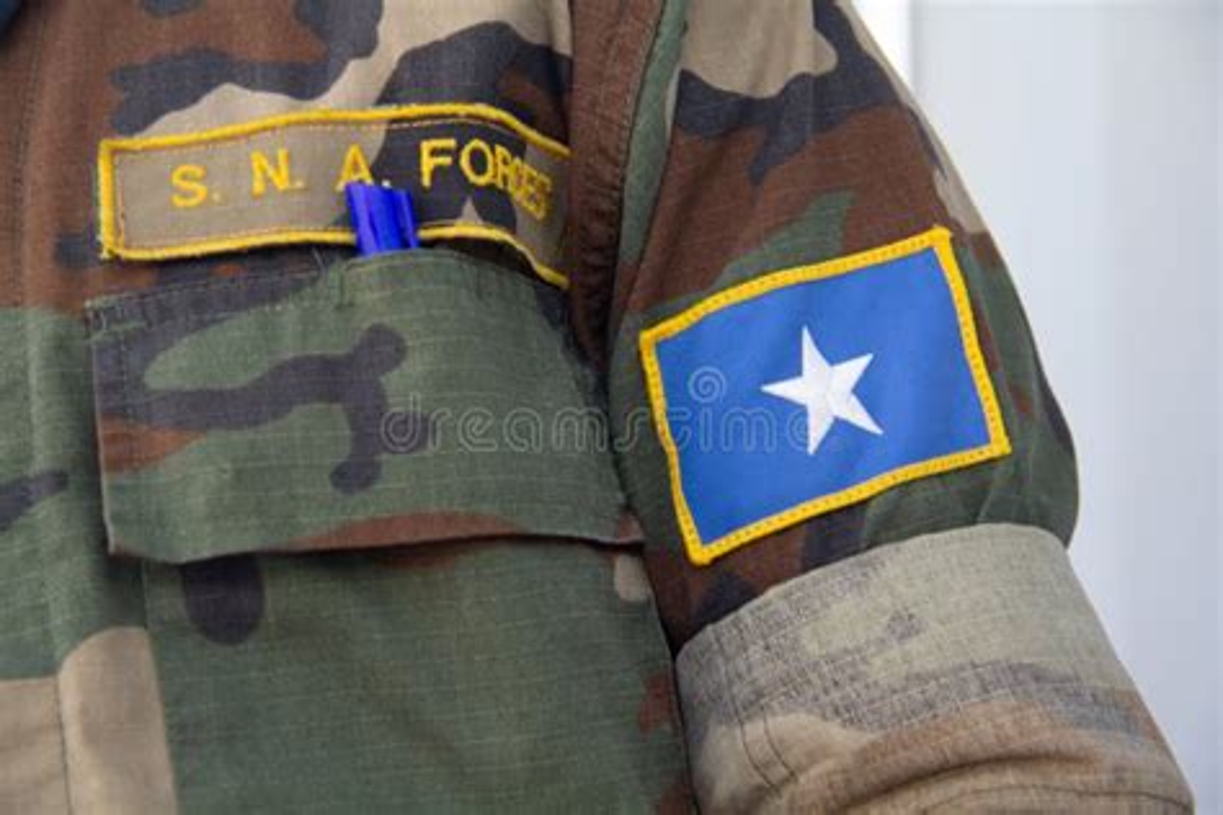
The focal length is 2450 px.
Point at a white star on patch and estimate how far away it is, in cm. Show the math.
Location: (826, 393)
Endpoints: (803, 328), (875, 434)
Apparent size = √((875 - 803)² + (434 - 328)²) = 128 px
Physical size ≈ 3.4 cm
Distance from the camera = focal length × physical size / apparent size = 2450 × 3.4 / 128 = 65.1 cm
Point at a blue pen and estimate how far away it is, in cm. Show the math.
Location: (380, 217)
Endpoints: (352, 184), (411, 248)
Apparent size = √((411 - 352)² + (248 - 184)²) = 87 px
Physical size ≈ 2.3 cm
Distance from the camera = focal length × physical size / apparent size = 2450 × 2.3 / 87 = 64.8 cm
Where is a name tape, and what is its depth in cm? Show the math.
Location: (316, 171)
Endpoints: (99, 192), (563, 176)
Apparent size = √((563 - 99)² + (192 - 176)²) = 464 px
Physical size ≈ 12.5 cm
Distance from the camera = focal length × physical size / apparent size = 2450 × 12.5 / 464 = 66.0 cm
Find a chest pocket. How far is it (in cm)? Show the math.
Location: (344, 411)
Endpoints: (101, 411), (602, 411)
Apparent size = 602 - 101 = 501 px
Physical size ≈ 13.1 cm
Distance from the camera = focal length × physical size / apparent size = 2450 × 13.1 / 501 = 64.1 cm
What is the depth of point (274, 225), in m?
0.655
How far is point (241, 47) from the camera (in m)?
0.672
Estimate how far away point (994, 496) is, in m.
0.641
